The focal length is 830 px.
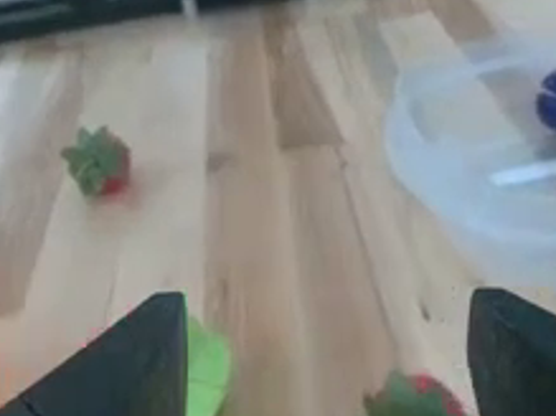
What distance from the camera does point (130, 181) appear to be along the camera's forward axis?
47.8 cm

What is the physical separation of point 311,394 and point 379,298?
0.061 metres

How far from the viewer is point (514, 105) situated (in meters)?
0.464

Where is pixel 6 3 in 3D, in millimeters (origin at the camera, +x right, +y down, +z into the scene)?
(-253, -190, 752)

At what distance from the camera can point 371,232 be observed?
15.67 inches

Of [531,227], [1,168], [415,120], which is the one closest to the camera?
[531,227]

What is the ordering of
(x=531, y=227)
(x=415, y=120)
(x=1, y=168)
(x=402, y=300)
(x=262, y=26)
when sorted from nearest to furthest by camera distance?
(x=531, y=227) → (x=402, y=300) → (x=415, y=120) → (x=1, y=168) → (x=262, y=26)

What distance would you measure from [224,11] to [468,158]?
33.8 centimetres

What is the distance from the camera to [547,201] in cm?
31.4

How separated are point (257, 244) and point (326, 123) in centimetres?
12.6

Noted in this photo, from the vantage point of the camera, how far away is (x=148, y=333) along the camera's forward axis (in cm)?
9.1

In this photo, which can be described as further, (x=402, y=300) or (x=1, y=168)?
(x=1, y=168)

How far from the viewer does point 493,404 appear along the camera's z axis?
0.098 meters

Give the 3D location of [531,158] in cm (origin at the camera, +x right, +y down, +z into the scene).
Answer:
(12.9, -2.5, 42.2)

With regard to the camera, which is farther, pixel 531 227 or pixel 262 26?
pixel 262 26

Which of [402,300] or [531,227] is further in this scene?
[402,300]

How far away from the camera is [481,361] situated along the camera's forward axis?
10.3 centimetres

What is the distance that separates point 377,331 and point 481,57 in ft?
0.598

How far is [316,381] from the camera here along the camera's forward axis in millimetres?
319

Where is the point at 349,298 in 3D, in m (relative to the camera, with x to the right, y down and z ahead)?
(0.030, 0.039, 0.360)

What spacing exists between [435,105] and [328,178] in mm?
69

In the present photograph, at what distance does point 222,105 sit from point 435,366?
281mm

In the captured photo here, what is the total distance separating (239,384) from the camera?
0.325 meters
